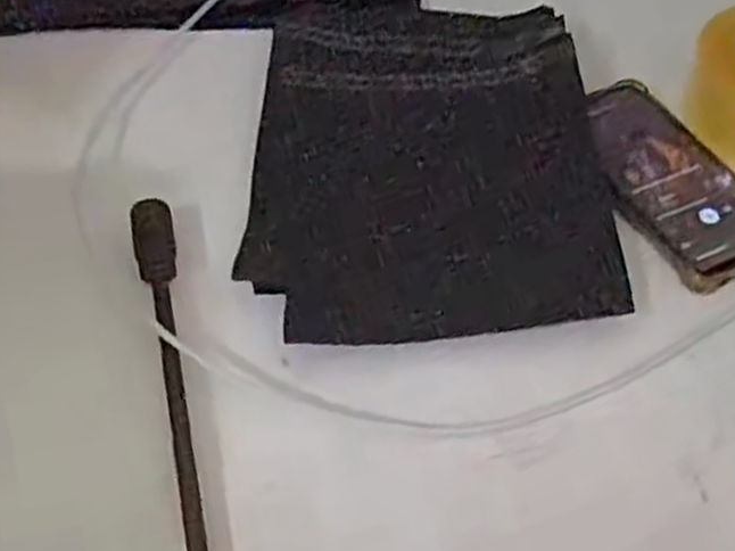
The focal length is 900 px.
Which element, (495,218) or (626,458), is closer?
(626,458)

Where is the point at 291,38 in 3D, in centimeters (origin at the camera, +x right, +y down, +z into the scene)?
(-5.3, -16.7, 63.6)

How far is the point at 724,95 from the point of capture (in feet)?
1.910

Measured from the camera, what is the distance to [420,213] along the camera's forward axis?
53.4cm

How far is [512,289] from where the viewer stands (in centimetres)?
50.3

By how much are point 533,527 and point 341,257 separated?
0.182 m

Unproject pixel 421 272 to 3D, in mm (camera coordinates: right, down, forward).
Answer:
(31, -2, 510)

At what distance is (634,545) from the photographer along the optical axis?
422 millimetres

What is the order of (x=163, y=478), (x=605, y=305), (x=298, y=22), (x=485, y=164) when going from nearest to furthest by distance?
1. (x=163, y=478)
2. (x=605, y=305)
3. (x=485, y=164)
4. (x=298, y=22)

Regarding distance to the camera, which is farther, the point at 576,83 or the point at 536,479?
the point at 576,83

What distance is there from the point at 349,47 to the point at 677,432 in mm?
334

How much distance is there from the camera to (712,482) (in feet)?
1.421

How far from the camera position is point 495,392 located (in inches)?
18.64

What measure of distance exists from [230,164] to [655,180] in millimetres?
262

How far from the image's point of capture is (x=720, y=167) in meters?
0.554

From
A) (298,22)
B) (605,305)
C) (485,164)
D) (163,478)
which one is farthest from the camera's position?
(298,22)

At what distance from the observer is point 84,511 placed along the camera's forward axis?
1.351ft

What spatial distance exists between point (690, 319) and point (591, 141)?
132 millimetres

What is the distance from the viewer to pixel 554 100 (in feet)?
1.885

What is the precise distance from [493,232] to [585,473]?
0.148 metres

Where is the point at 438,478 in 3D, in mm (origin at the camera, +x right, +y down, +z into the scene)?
(35, 100, 445)

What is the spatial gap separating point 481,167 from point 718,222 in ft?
0.470

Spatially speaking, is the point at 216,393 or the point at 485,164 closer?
the point at 216,393
